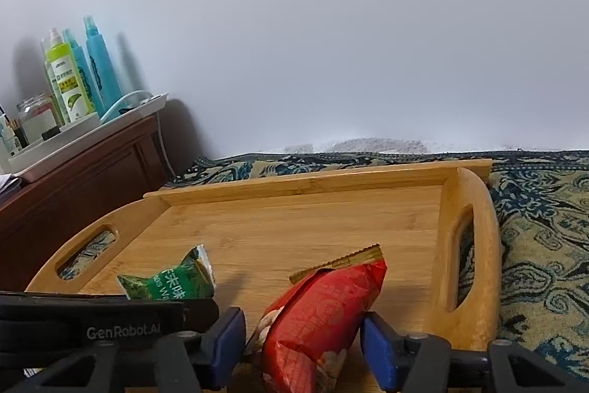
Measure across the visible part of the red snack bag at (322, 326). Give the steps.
Real size ≈ 3.1 cm
Edge pixels: (273, 303), (352, 341)
Size in pixels = √((352 - 273)² + (341 - 303)²) = 88 px
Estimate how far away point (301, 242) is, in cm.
27.9
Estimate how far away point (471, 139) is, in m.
0.436
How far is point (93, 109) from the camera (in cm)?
58.6
